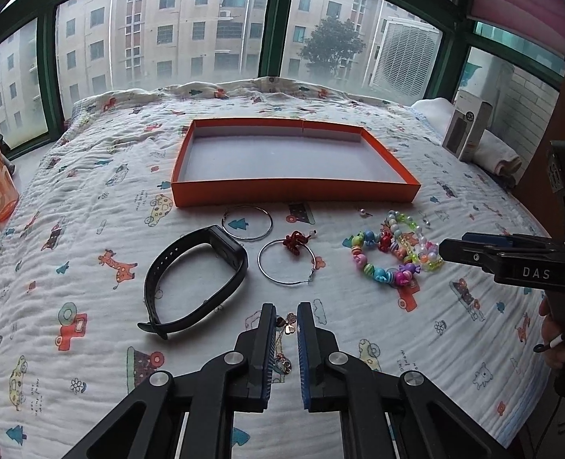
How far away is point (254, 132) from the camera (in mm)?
390

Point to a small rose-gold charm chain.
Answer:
[288, 329]

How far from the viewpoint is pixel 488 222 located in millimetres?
311

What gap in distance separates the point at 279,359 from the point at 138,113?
0.55 metres

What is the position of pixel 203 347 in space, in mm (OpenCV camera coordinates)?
(-53, 78, 147)

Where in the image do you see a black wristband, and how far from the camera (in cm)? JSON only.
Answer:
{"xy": [195, 279], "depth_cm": 18.6}

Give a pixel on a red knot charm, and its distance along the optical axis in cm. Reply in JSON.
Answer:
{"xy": [296, 241], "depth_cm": 21.6}

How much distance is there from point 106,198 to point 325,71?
64.9 centimetres

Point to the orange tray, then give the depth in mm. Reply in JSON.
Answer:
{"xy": [288, 189], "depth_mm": 256}

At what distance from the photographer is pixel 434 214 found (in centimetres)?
29.8

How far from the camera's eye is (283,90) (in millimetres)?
564

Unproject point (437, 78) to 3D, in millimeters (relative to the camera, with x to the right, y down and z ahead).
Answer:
(557, -566, 646)

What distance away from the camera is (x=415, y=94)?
0.72 meters

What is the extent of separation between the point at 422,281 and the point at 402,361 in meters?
0.09

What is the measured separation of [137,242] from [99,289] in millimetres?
60

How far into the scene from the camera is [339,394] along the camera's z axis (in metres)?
0.06

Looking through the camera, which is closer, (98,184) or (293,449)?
(293,449)

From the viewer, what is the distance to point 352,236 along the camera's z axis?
243 mm

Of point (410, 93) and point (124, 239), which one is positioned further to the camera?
point (410, 93)

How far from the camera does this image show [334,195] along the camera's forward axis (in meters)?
0.28

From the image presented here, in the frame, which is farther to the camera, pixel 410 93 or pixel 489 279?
pixel 410 93
